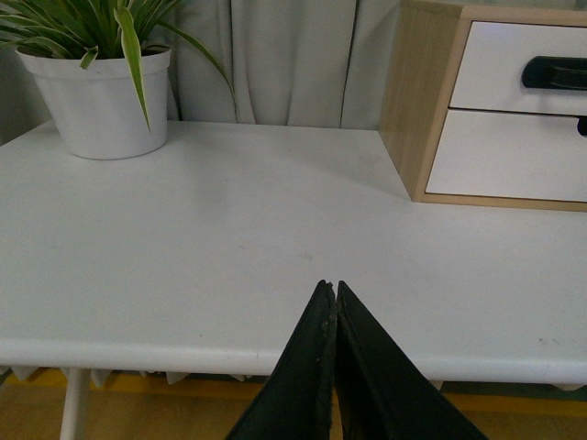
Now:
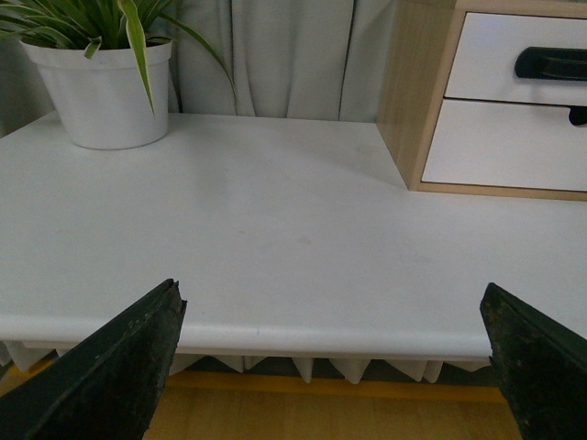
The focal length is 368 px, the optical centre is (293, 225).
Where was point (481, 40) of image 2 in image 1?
[487, 50]
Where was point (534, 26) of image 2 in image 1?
[541, 35]
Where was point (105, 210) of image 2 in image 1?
[102, 224]
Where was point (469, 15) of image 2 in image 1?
[474, 24]
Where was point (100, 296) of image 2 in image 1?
[94, 317]
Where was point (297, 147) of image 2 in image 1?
[298, 156]
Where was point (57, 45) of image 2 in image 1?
[53, 55]
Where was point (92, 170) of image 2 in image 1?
[88, 182]
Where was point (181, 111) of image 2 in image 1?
[180, 119]
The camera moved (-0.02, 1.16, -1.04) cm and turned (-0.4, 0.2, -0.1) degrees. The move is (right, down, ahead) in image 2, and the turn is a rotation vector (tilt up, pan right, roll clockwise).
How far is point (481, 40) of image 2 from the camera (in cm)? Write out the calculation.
In image 1: (487, 50)
Lens distortion: small
Without the rotation = (487, 50) rotated by (0.4, -0.2, 0.1) degrees = (486, 48)
Shift in y = 48 - 40 = 8 px, too small to triangulate
Estimated depth ~ 35.4 cm
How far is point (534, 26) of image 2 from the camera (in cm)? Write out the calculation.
In image 1: (541, 35)
Lens distortion: small
Without the rotation = (541, 35) rotated by (0.4, -0.2, 0.1) degrees = (540, 33)
Shift in y = 33 - 26 = 7 px, too small to triangulate
Estimated depth ~ 34.6 cm
